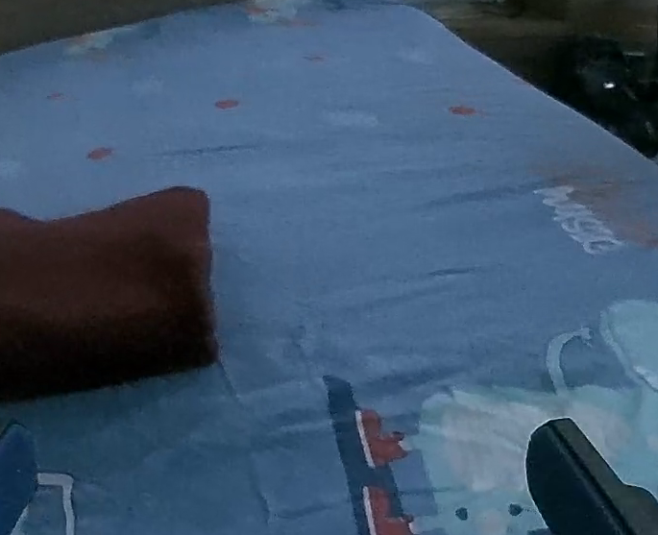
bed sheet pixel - (442, 188)
